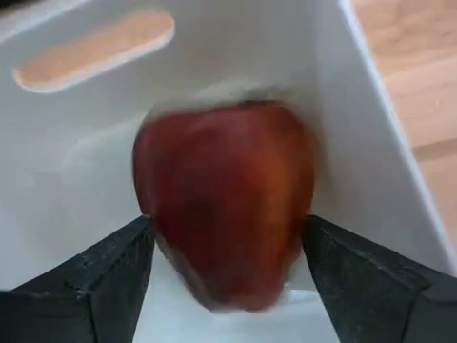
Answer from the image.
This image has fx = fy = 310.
Right now, the red fruit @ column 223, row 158 is 1.1 inches from the gripper tips.
